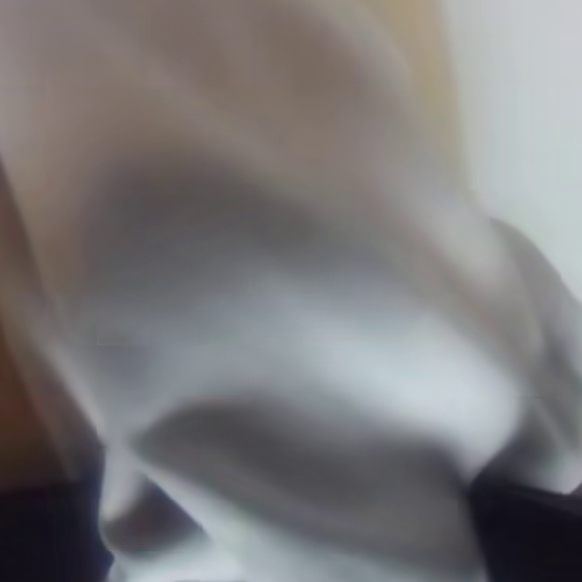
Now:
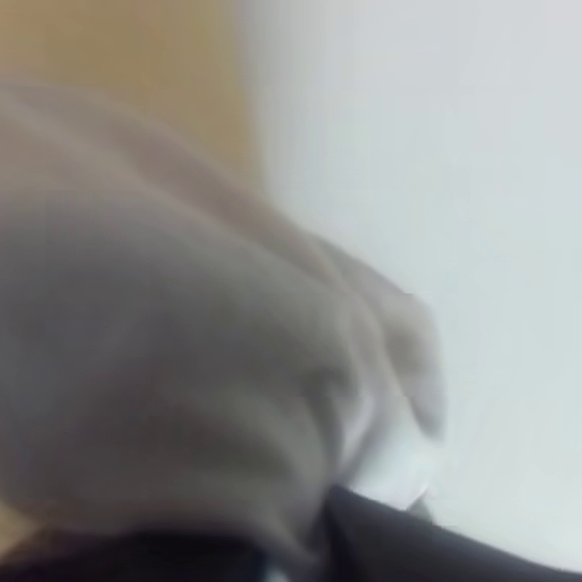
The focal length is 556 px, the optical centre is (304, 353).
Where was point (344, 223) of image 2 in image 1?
[520, 212]
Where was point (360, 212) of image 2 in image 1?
[537, 204]
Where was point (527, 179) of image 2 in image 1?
out of view
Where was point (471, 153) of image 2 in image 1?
out of view
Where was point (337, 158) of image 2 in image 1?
[519, 148]
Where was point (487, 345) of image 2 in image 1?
out of view
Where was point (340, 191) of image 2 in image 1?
[520, 180]
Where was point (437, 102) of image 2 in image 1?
out of view
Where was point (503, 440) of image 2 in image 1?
out of view
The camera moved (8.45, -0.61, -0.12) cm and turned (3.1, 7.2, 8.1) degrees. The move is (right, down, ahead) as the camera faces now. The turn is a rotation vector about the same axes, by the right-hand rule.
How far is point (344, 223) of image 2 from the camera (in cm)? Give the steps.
In image 1: (520, 212)
Lens distortion: too large to triangulate
Depth by eye ~ 51.1 cm
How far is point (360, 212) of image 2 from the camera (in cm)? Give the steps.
In image 1: (537, 204)
Lens distortion: too large to triangulate
Depth by eye ~ 50.3 cm
